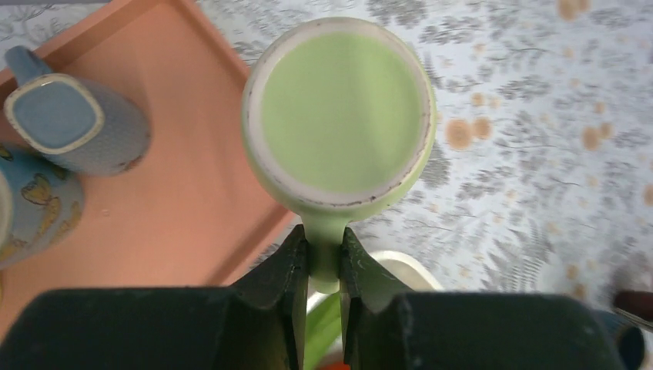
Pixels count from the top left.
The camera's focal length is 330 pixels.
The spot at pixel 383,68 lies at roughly 97 millimeters from the camera.
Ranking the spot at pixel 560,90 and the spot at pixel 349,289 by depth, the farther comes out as the spot at pixel 560,90.
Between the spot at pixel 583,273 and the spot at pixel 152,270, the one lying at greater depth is the spot at pixel 583,273.
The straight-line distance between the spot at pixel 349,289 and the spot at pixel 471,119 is 413 millimeters.
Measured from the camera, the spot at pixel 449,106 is 418 millimeters away.
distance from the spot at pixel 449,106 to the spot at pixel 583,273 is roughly 351 millimeters
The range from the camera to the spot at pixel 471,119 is 430 millimeters.
